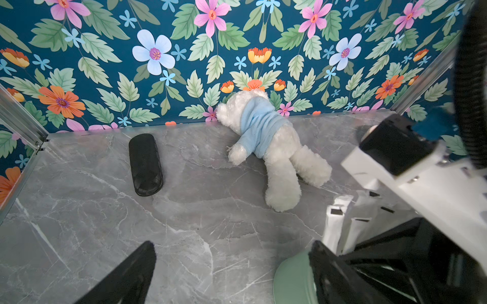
1. The plush bear at pixel (263, 137), relative to the gripper: left side or right side?
right
2. What is the projected distance from the fingertips to the plush bear at pixel (263, 137) along the approach direction? [millimeters]
291
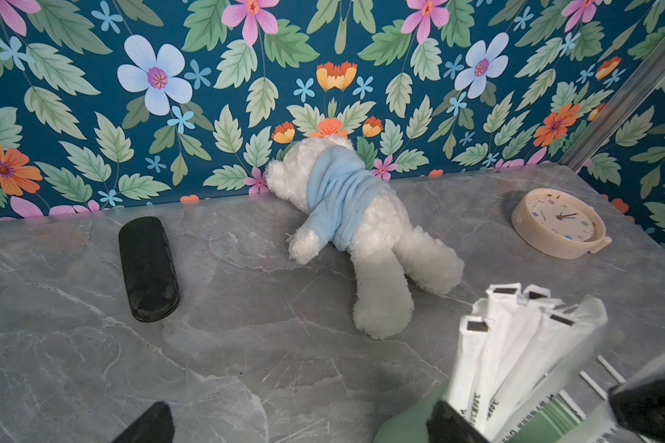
3. The black case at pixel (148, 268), relative to the gripper: left side or right side?
left
4. What is the projected distance from the fingertips to the black case along the approach direction? [millimeters]
264
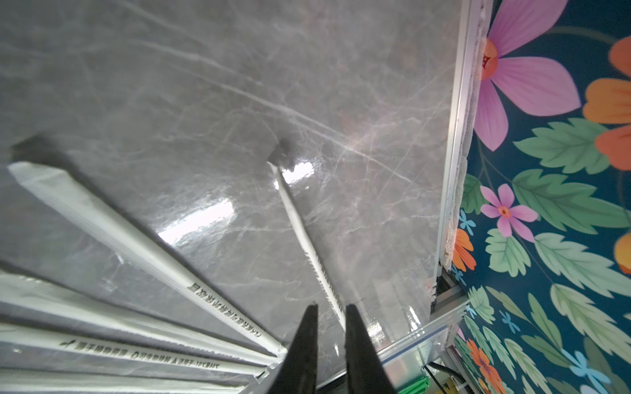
5. The single straw at pixel (300, 231), relative to the gripper: left side or right side?
left
6. What is the projected distance from the fingertips to the single straw at pixel (300, 231) along the approach direction? [millimeters]
50
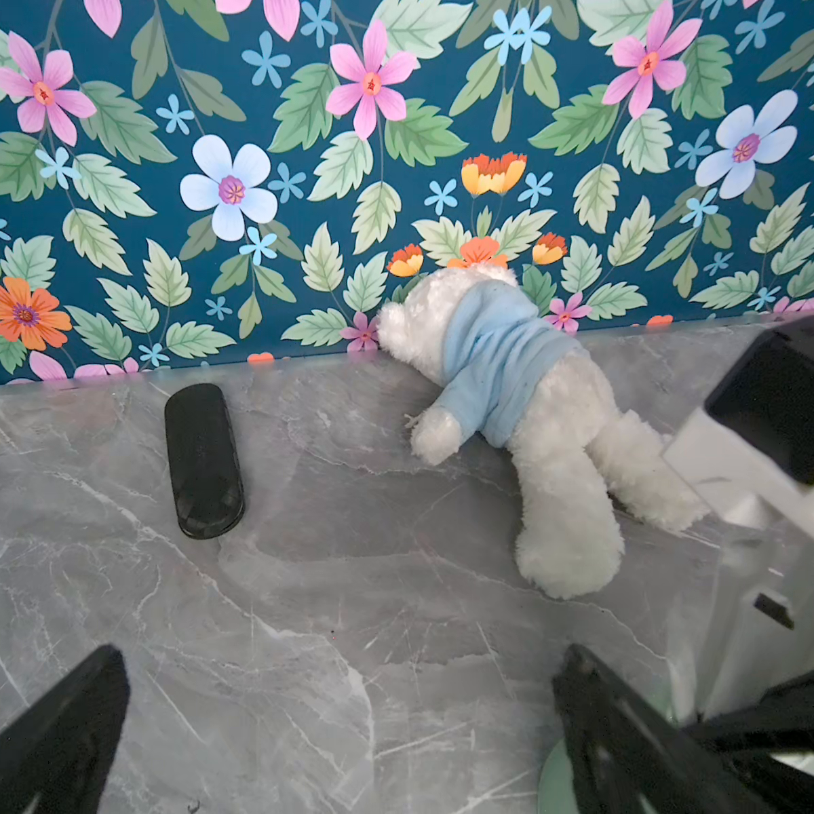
7. The blue shirt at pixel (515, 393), relative to the gripper: left side or right side?
right
8. What is the projected distance from the fingertips to the black oval case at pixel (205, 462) along the approach direction? [millimeters]
280
